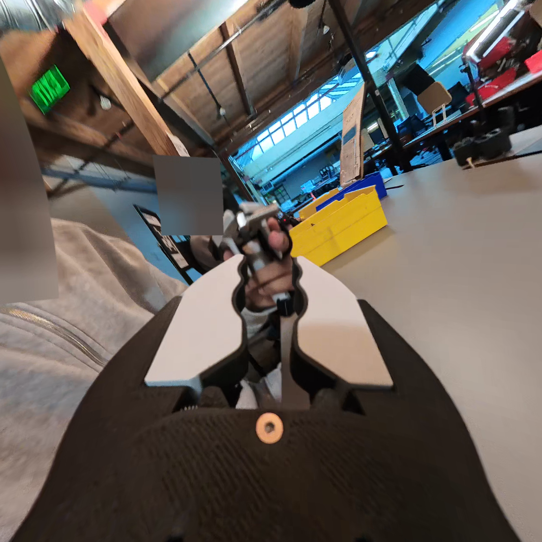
**Between the spot at pixel (376, 289) and the spot at pixel (404, 11), which is nearer the lens?**
The spot at pixel (376, 289).

**How far apart are the spot at pixel (376, 289) and the spot at pixel (223, 303) in real space, point to point (centimeters)?**
Approx. 31.9 cm.

**Along the viewing direction, how far away is the spot at pixel (48, 427) (centimeters)?**
Approx. 17.9 cm.

**How far does the spot at pixel (111, 114) lie from the point of view of this shot (centimeters)?**
Approx. 329.3 cm.

**Relative to the camera, is the spot at pixel (223, 303) farther off than the spot at pixel (237, 21)? (yes/no)**
No.

**Let me know the depth of the spot at pixel (503, 479). (Unit: centimeters)**
Approx. 12.1 cm.

**In the actual world, the spot at pixel (237, 21) is how far from the spot at pixel (111, 114) (centimeters)?**
Approx. 216.2 cm.

